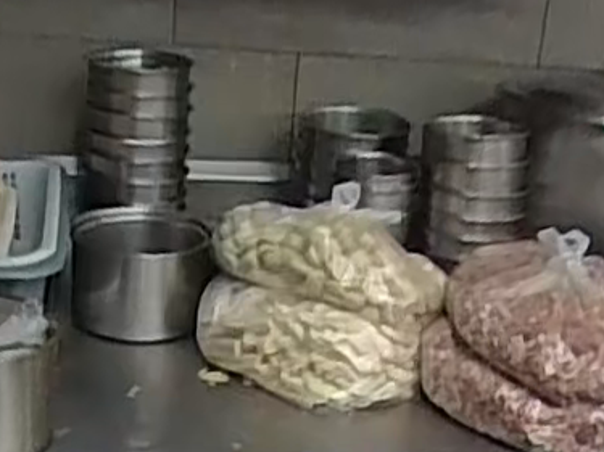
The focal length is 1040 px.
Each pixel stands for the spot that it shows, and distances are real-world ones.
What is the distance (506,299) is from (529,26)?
70.5 cm

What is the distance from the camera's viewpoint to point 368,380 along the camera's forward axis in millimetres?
1208

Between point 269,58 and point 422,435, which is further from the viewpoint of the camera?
point 269,58

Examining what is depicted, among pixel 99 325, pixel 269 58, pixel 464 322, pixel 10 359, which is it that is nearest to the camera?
pixel 10 359

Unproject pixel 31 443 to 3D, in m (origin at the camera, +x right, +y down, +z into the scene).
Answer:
(-0.277, 0.223, 1.059)

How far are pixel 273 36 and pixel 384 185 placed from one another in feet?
1.21

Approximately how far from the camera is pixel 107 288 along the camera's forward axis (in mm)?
1371

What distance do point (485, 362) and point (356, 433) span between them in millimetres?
186

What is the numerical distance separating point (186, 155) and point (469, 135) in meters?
0.43

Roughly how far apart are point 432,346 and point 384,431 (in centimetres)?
11.7

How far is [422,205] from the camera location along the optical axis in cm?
139.6

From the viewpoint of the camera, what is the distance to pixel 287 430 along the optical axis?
3.996 feet

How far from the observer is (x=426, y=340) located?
125.4cm

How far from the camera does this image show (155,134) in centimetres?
149.3

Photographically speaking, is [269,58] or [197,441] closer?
[197,441]

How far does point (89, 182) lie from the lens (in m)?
1.48

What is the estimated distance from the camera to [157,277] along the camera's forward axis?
1.35 metres

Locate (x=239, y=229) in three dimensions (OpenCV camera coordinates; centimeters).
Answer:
(-8.0, 0.4, 133.0)

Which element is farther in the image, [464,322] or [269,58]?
[269,58]

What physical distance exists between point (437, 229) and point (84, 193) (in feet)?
1.65

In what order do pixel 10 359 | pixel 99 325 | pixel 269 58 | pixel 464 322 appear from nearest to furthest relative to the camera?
pixel 10 359
pixel 464 322
pixel 99 325
pixel 269 58

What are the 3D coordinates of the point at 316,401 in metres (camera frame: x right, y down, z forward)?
(0.017, 0.206, 1.217)

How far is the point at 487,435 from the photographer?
3.790ft
